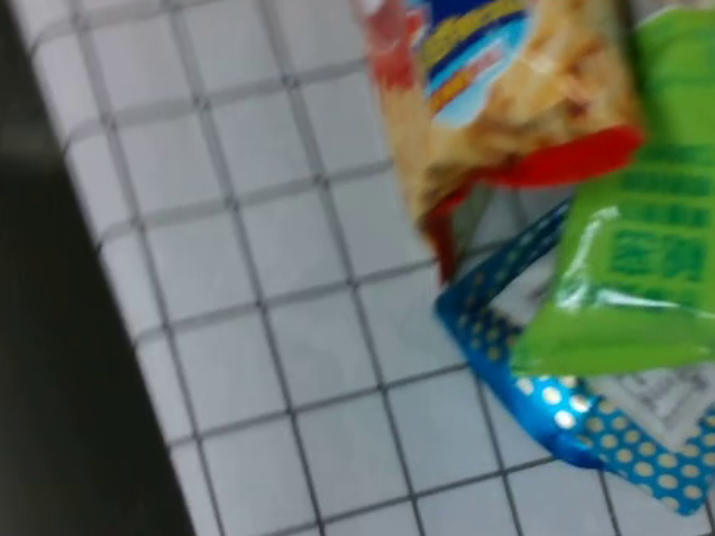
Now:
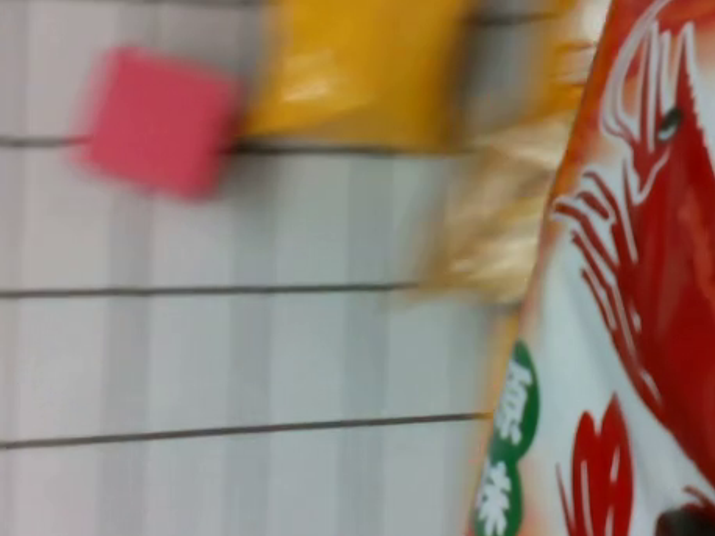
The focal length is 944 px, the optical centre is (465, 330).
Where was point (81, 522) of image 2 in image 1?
[274, 140]
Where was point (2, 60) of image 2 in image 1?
out of view
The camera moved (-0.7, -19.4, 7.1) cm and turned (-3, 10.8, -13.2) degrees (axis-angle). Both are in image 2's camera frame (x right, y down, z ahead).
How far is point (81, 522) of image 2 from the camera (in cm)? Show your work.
In image 1: (274, 140)
Lens distortion: small
Corrected for the turn = (274, 140) rotated by (3, -10.8, 13.2) degrees = (136, 14)
Disparity in y = 14 − 522 = -508 px
Pixels from centre = 14 − 330 = -316 px
Depth = (focal length × move down − pixels from centre × move ahead) / disparity = (944 × (-19.4) − (-316) × 7.1) / (-508) = (-18313.6 − (-2243.6)) / (-508) = -16070 / (-508) = 31.6 cm
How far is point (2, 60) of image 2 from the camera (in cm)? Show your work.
In image 1: out of view, so can't triangulate
Depth by eye ≈ 31.4 cm
